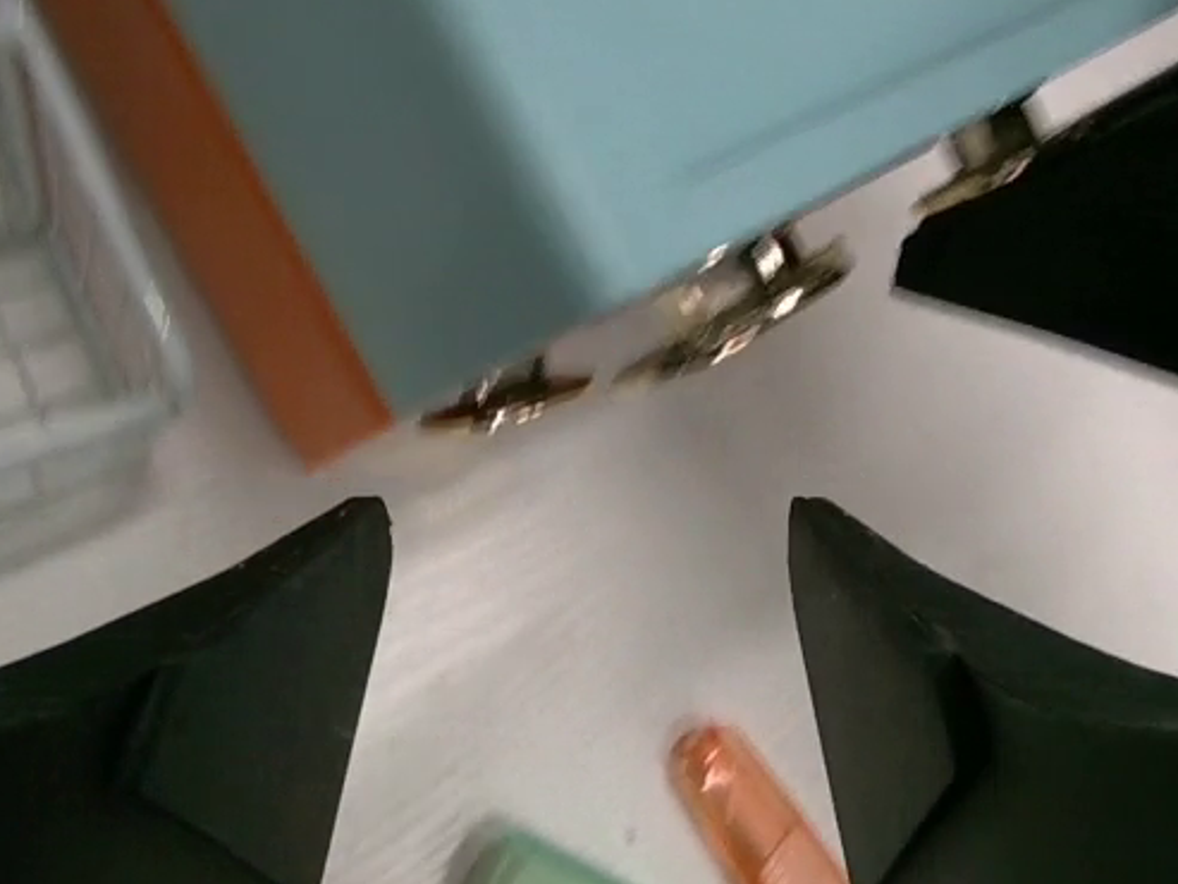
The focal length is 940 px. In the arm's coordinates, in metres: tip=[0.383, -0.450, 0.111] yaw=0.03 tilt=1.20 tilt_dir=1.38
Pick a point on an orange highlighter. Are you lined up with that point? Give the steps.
Orange highlighter: pixel (768, 844)
Going straight down, the gripper lands at: (411, 564)
Error right in the image ≈ 0.098 m
Error up in the image ≈ -0.071 m
Image right, in the arm's axes = (cos(yaw), sin(yaw)) = (cos(0.03), sin(0.03)) = (1.000, 0.030)
Image up, in the arm's axes = (-sin(yaw), cos(yaw)) = (-0.030, 1.000)
Move = error right × image right + error up × image up = 0.098 × (1.000, 0.030) + (-0.071) × (-0.030, 1.000) = (0.100, -0.068) m
Goal = tip + move = (0.383, -0.450) + (0.100, -0.068) = (0.483, -0.518) m
Distance to move = √(0.100² + (-0.068)²) = 0.121 m
Lined up (within 0.02 m)? 0.121 ≥ 0.02, so no
